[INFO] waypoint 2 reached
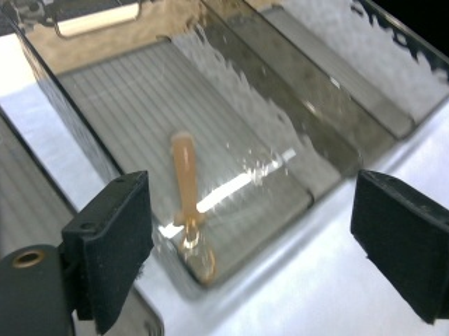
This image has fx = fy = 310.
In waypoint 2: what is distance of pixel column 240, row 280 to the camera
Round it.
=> around 0.24 metres
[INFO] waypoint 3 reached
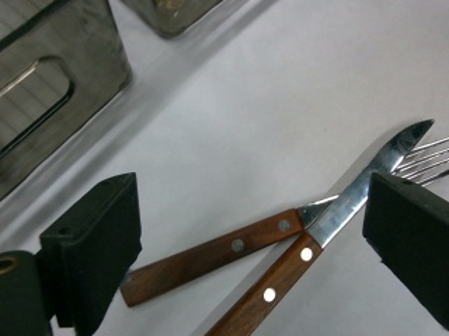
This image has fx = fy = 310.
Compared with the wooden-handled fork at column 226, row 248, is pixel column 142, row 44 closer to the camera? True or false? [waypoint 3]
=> false
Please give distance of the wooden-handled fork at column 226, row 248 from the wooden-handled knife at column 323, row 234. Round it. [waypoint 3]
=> around 0.05 metres
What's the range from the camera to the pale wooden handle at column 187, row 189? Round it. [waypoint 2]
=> around 0.25 metres
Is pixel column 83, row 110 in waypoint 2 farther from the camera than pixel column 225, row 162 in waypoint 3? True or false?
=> true
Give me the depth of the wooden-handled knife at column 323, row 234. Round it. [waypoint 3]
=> around 0.17 metres
